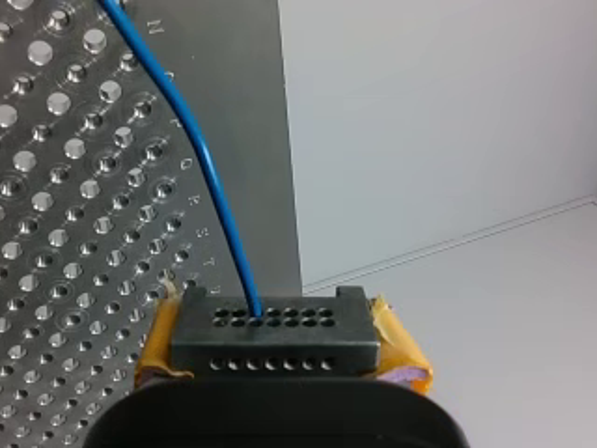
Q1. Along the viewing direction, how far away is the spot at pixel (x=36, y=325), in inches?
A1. 10.6 inches

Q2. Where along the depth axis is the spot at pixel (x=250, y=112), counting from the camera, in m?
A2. 0.248 meters

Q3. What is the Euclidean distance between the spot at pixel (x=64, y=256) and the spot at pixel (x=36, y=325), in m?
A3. 0.044 meters

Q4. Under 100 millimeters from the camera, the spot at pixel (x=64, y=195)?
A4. No

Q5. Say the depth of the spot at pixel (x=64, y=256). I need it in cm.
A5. 25.3 centimeters

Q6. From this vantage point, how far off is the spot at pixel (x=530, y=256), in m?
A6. 1.322 meters

